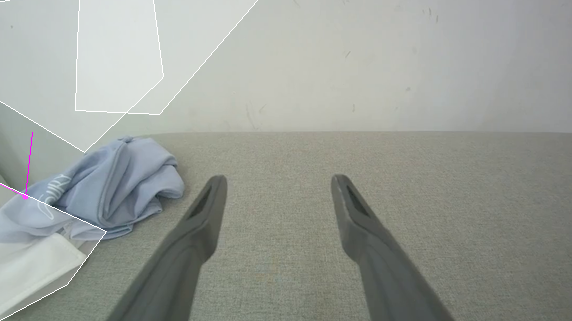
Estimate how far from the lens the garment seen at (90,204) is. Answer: 0.253 m.
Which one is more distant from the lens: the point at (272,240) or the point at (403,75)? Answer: The point at (403,75).
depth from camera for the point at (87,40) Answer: 0.564 m.
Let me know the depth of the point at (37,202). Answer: 0.252 m.
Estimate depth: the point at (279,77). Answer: 0.604 m.
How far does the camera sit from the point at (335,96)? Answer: 0.629 m.
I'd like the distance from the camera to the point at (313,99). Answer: 0.635 m.
